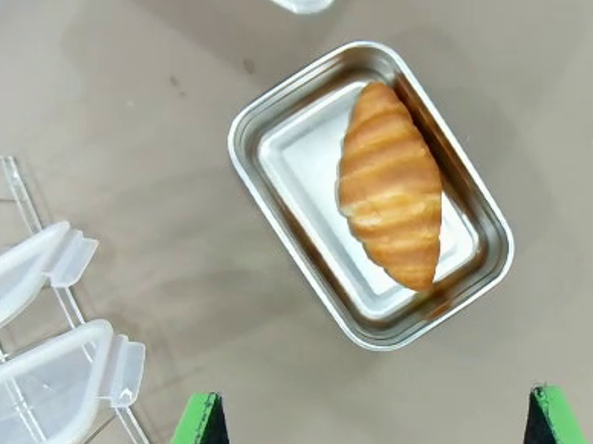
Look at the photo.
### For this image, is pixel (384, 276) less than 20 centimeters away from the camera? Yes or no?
No.

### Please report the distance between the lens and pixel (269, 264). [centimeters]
41 centimeters.

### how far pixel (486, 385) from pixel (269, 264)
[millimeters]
190 millimeters.

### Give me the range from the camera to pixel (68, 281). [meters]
0.29 meters.

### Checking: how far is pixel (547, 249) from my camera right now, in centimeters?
39 centimeters.

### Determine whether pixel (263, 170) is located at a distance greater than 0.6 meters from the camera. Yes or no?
No.

